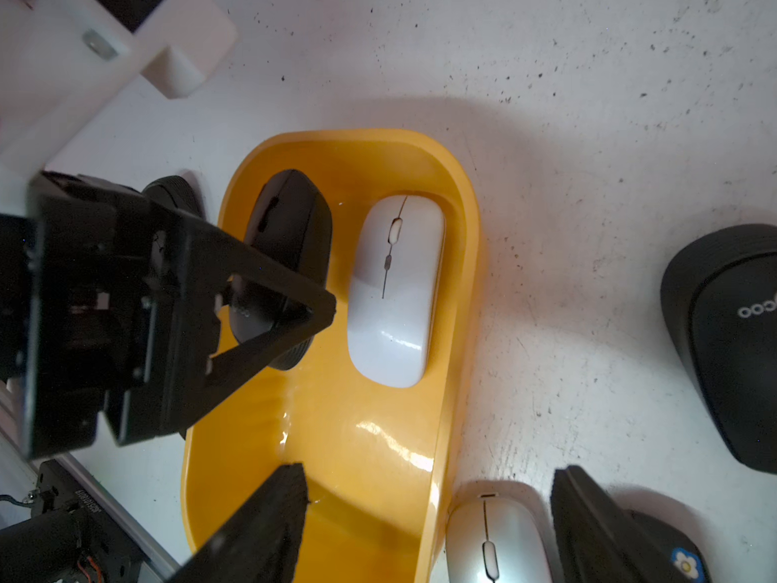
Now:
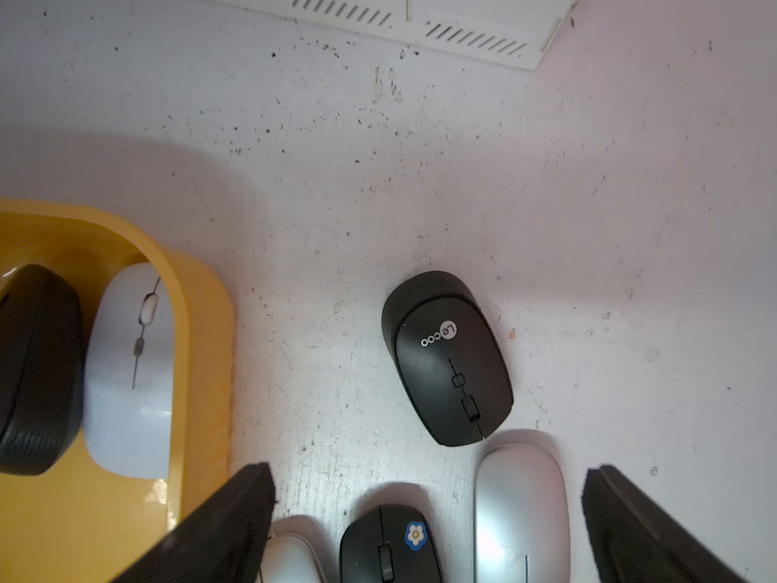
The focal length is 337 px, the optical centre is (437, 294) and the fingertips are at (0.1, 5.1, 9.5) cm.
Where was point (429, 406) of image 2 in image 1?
[735, 403]
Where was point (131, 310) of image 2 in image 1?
[384, 230]
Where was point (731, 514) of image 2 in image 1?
out of view
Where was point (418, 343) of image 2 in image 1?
[734, 311]
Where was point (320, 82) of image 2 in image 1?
[606, 11]
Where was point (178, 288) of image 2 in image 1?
[474, 204]
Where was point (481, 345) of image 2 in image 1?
out of view
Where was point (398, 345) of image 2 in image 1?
[696, 309]
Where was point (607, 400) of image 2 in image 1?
out of view
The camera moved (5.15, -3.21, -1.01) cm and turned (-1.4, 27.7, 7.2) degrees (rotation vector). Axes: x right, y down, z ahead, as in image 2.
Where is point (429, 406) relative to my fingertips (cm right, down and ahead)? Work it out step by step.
Same point in image 1: (735, 403)
Lens distortion: small
With the camera's turn undone = (735, 403) rotated by (1.4, -27.7, -7.2) degrees = (527, 349)
Shift in x = 527 - 429 = 98 px
Pixels from centre = 527 - 437 = 90 px
Depth = (focal length · move right - pixels from centre · move ahead) / shift = (337 · 5.15 - 90 · (-1.01)) / 98 = (1735.55 - (-90.9)) / 98 = 1826.45 / 98 = 18.6 cm
Right of the camera ≈ -0.4 cm
Down from the camera ≈ 5.8 cm
Offset = (right, down, depth) - fingertips = (-0.4, 5.8, 18.6) - (0.1, 5.1, 9.5) = (-0.5, 0.7, 9.1) cm
Between the fingers? no
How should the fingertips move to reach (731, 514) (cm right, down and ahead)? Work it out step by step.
Same point in image 1: out of view, so can't triangulate
Estimated depth ≈ 23.1 cm
Right of the camera ≈ 20.3 cm
Down from the camera ≈ 14.1 cm
Offset = (right, down, depth) - fingertips = (20.3, 14.1, 23.1) - (0.1, 5.1, 9.5) = (20.2, 9.0, 13.6) cm
Between the fingers? no
